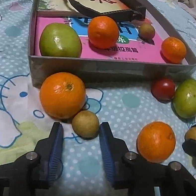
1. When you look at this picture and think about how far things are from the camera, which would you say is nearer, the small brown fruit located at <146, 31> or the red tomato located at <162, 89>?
The red tomato
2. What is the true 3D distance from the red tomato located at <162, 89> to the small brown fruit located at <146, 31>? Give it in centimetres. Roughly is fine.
10 cm
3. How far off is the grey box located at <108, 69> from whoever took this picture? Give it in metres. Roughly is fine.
0.14 m
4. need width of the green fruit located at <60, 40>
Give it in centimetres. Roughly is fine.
4 cm
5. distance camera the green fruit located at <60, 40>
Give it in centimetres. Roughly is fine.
13 cm
